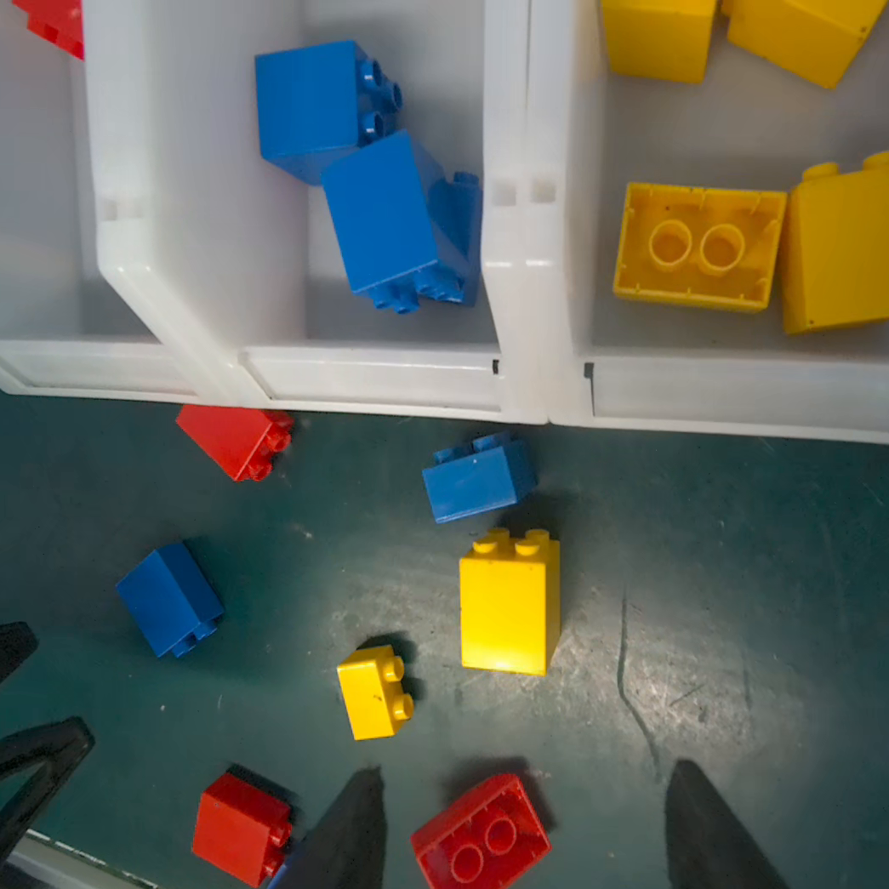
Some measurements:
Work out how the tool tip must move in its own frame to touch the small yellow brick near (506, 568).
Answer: Right 0.1 cm, down 2.9 cm, forward 10.7 cm.
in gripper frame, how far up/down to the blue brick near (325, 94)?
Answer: Up 11.0 cm.
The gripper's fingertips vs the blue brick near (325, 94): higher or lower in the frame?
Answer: Lower.
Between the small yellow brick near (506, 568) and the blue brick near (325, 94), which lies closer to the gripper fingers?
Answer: The small yellow brick.
